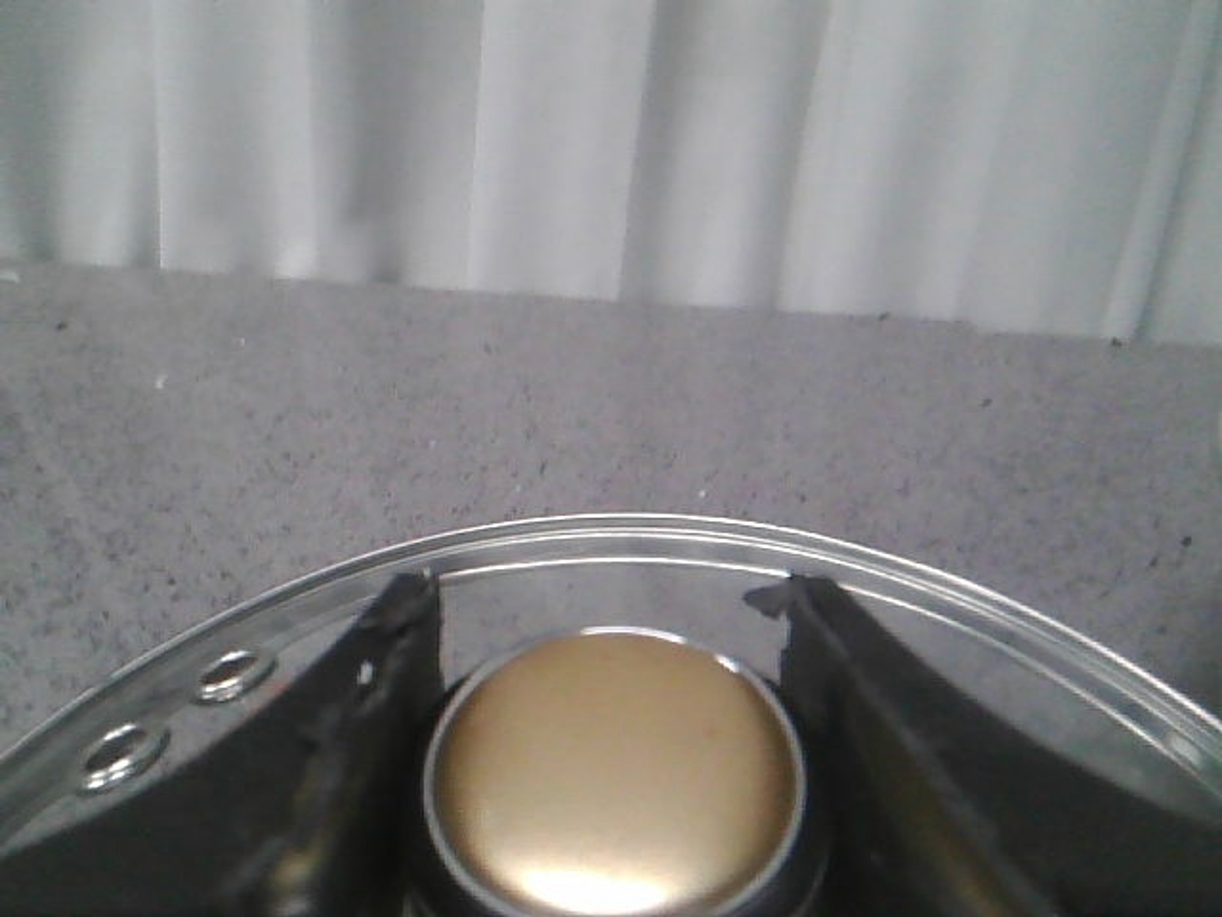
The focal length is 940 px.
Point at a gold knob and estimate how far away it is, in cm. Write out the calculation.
Location: (611, 774)
Edges: (422, 771), (808, 771)
Span in the image = 808 - 422 = 386 px
Physical span ≈ 3.8 cm
Distance from the camera = focal length · physical span / span in the image = 940 · 3.8 / 386 = 9.3 cm
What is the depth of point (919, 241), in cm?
52.8
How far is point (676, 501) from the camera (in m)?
0.373
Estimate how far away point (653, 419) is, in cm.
43.3
